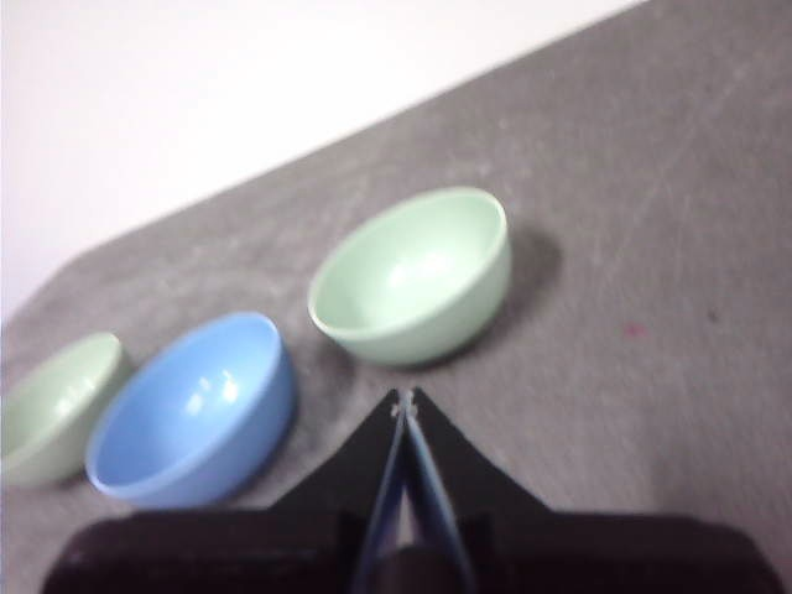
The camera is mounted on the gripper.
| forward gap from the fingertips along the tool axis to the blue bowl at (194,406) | 231mm |
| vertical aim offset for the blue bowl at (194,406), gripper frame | Down by 148mm |
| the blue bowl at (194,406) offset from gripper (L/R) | Left by 151mm |
